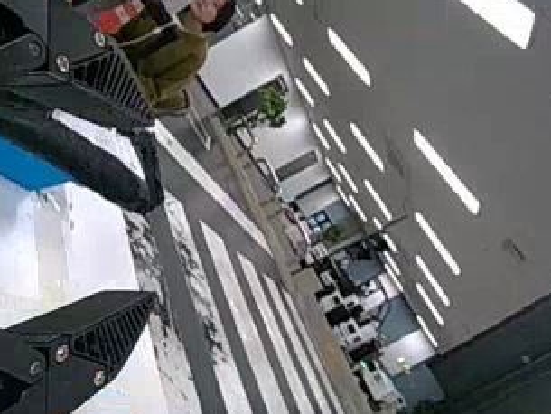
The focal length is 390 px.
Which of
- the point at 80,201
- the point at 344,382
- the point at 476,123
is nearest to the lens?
the point at 80,201

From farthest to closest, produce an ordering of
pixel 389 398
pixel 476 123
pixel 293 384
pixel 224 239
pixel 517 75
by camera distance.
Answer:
pixel 389 398
pixel 224 239
pixel 293 384
pixel 476 123
pixel 517 75

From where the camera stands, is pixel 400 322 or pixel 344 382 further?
pixel 400 322

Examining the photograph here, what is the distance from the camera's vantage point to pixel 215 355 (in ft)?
8.93

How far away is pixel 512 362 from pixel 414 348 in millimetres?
8479

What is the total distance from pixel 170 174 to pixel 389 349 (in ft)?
23.73

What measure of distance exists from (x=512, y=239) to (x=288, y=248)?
442.3 centimetres

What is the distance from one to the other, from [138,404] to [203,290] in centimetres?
269.2

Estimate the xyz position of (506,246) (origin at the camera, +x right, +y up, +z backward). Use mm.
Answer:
(2460, -423, -4072)

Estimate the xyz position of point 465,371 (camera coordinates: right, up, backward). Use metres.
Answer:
(0.701, -0.608, -1.419)

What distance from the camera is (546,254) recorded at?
340.0 centimetres

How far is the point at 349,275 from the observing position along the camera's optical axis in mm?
8807

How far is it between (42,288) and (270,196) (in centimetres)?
754.3

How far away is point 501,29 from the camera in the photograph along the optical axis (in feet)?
7.86

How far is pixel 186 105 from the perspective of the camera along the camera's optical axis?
224.2 cm

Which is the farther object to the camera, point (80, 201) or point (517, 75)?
point (517, 75)

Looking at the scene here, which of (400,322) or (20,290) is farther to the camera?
(400,322)

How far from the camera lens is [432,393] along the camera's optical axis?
1006.4cm

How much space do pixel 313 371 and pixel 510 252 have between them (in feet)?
9.61

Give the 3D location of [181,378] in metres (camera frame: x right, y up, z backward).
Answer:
(-0.511, -0.939, -2.154)

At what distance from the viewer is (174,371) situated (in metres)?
2.13

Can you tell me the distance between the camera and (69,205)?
601 mm

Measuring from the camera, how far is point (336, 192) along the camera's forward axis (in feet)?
26.55
